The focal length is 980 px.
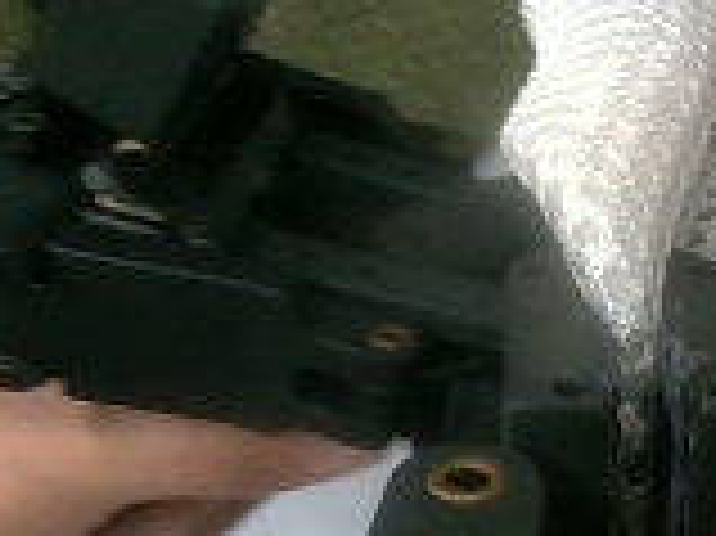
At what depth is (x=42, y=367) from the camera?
0.159 metres

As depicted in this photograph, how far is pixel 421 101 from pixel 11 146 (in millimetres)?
224

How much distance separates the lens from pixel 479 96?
0.376m

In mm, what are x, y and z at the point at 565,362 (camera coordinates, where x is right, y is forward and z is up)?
(18, 83, -8)

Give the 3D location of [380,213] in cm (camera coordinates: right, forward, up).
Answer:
(0.5, 17.3, 0.9)

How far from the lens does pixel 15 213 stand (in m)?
0.153

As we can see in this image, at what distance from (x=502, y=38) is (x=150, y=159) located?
23.1 cm

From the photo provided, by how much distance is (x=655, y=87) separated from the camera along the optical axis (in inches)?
4.54

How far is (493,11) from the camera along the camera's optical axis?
1.155ft

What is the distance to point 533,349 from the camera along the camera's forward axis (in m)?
0.086

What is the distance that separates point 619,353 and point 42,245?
0.303ft

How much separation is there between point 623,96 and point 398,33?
242 mm

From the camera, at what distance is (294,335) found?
0.480ft

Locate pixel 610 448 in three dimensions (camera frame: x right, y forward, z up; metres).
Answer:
(0.021, 0.078, -0.015)

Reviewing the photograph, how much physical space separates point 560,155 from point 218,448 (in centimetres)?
8.8

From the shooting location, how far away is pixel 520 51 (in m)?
0.370

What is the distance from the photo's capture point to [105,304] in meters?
0.150
